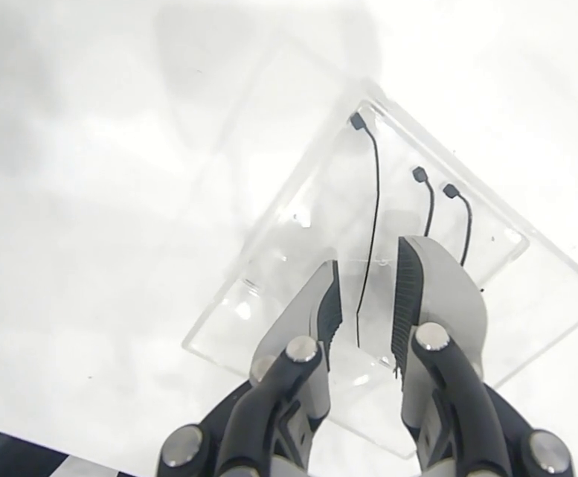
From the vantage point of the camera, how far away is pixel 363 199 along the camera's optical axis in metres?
0.121

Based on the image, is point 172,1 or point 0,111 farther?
point 0,111

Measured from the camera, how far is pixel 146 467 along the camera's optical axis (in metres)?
0.202

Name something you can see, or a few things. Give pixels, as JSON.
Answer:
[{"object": "clear tray", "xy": [555, 292]}]

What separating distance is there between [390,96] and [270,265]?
0.253ft

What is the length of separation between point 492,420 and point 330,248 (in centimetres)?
8.3

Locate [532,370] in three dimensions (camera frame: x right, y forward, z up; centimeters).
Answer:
(11.6, 13.3, -6.3)

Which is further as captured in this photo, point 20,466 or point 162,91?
point 20,466

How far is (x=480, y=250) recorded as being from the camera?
0.387 feet

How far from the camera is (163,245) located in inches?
5.69

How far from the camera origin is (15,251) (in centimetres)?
15.7

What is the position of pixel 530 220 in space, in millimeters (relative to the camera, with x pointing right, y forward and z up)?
(92, 110, 7)

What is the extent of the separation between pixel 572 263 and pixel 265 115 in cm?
13.1

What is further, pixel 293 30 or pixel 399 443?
pixel 399 443

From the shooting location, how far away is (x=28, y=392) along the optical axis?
0.621ft

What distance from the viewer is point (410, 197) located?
11.7cm

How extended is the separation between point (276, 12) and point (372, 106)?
0.125ft

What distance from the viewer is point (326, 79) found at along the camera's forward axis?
0.360 feet
